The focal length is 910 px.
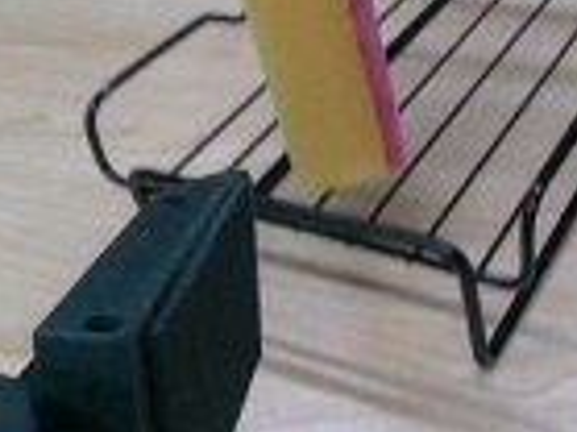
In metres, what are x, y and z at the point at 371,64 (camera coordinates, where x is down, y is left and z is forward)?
(-0.038, -0.022, 0.227)

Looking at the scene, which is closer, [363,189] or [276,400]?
[276,400]

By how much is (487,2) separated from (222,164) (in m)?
0.137

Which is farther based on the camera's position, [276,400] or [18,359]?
[18,359]

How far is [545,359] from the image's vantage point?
0.230 m

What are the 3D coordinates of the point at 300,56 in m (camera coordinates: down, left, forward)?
(-0.039, -0.004, 0.225)

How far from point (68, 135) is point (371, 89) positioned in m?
0.185

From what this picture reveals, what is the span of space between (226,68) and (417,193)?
12.9cm

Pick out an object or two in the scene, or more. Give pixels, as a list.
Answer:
- rack (483, 313)

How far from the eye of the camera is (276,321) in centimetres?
26.9

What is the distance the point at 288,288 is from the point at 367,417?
5.7 cm

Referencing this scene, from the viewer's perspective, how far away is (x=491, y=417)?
0.729 ft

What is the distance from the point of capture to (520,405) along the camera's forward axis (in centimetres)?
22.2

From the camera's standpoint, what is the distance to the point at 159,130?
36.8cm

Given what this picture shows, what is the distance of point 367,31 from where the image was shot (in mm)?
222

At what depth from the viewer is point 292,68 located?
227 mm

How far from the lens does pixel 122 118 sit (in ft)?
1.254
